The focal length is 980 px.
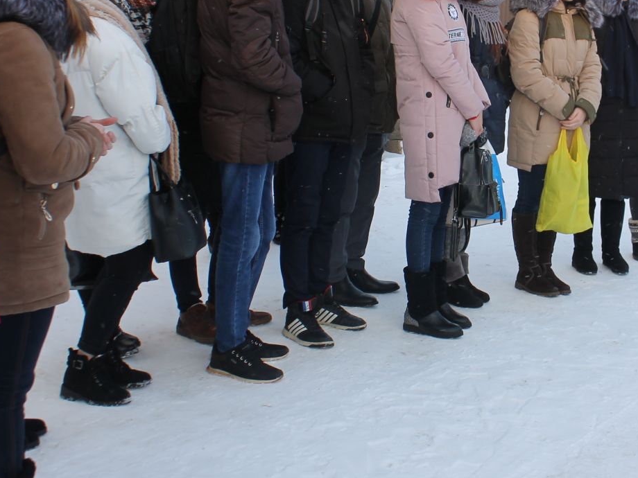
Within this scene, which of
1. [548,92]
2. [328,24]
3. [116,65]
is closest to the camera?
[116,65]

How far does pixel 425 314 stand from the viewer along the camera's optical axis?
16.9 ft

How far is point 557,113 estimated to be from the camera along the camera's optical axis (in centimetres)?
556

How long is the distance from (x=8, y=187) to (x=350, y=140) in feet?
6.86

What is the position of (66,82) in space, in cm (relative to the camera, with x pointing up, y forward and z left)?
(49, 314, 77)

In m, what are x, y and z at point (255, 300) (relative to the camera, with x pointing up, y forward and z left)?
(-0.35, 5.76, 0.35)

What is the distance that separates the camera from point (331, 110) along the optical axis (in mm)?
4682

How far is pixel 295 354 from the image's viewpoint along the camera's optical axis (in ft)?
16.1

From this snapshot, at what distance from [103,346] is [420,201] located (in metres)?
1.69

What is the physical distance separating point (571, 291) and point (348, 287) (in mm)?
1378

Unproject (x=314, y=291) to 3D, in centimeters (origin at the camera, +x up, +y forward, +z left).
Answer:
(-27, 505, 2)

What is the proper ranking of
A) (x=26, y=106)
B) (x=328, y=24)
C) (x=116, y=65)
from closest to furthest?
(x=26, y=106)
(x=116, y=65)
(x=328, y=24)

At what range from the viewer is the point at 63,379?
4532mm

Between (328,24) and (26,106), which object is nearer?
(26,106)

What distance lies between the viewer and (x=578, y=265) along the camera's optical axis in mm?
6282

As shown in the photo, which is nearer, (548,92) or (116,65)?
(116,65)

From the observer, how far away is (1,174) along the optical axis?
2.98m

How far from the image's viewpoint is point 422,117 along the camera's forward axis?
4.93 metres

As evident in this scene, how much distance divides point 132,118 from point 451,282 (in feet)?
7.85

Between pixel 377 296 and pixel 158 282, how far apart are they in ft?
4.29

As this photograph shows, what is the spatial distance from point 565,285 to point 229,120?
2.56m

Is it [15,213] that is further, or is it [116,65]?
[116,65]

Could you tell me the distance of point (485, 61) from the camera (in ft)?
18.4
